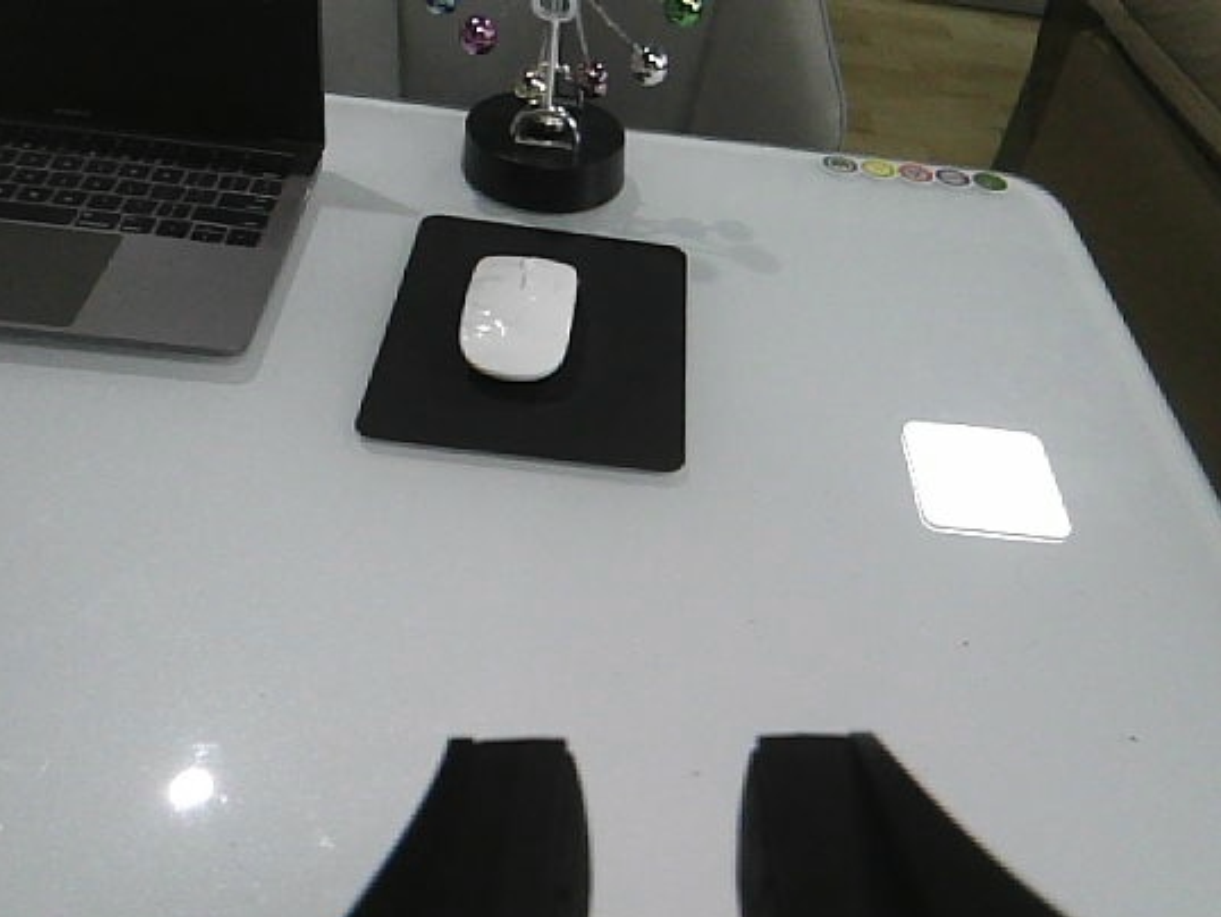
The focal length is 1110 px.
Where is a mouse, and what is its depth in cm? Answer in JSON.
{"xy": [516, 323], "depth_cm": 58.9}
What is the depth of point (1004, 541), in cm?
55.3
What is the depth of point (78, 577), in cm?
46.5
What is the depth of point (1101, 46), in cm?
145.6
